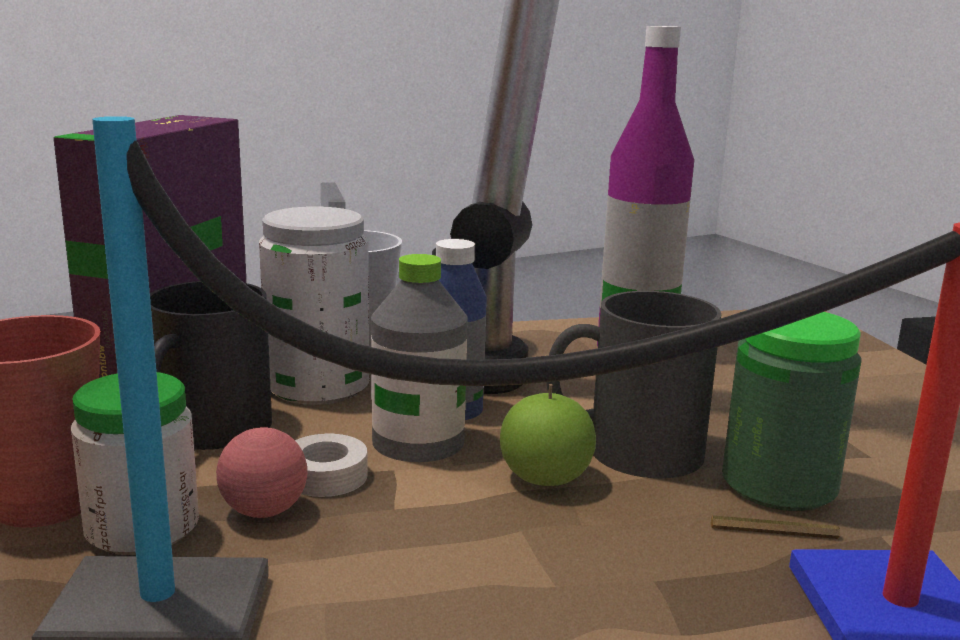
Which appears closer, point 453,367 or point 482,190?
point 453,367

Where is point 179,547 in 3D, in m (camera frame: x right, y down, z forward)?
(-0.181, 0.137, 0.570)

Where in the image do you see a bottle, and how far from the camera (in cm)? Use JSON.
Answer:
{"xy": [650, 182], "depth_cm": 83.9}

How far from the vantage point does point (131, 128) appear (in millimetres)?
422

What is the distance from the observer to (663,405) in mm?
654

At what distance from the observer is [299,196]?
3.552 metres

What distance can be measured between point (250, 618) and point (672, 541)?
0.856 ft

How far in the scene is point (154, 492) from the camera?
47.6cm

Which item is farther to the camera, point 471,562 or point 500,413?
point 500,413

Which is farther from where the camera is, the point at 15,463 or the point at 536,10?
the point at 536,10

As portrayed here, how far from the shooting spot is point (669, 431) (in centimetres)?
66.0

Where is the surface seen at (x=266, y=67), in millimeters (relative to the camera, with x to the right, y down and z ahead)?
(-757, -895, 3351)

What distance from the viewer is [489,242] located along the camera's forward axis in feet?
2.513

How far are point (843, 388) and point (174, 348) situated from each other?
0.454 meters

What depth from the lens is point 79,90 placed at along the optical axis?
121.03 inches

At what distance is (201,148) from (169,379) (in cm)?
28.1

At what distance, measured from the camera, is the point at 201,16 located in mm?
3193

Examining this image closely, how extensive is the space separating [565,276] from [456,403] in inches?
126.41
